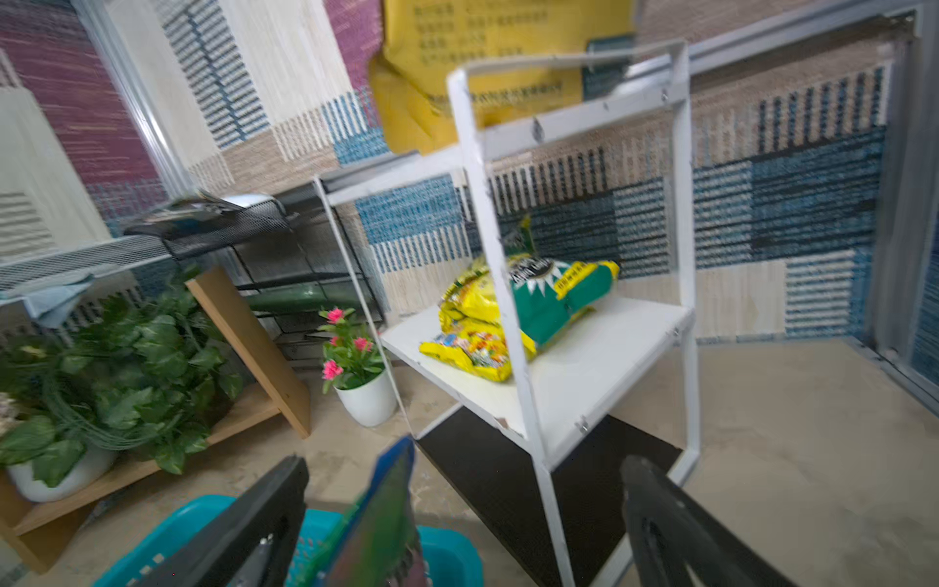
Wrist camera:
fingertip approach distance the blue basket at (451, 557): 0.069 m
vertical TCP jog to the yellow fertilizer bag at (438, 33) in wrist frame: 0.121 m up
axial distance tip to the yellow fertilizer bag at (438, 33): 0.135 m
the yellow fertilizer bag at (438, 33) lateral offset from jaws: 0.014 m to the left
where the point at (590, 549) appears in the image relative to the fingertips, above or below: below
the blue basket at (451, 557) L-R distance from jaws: 0.010 m to the left
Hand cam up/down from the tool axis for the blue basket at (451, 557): down
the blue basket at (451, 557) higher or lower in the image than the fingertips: lower
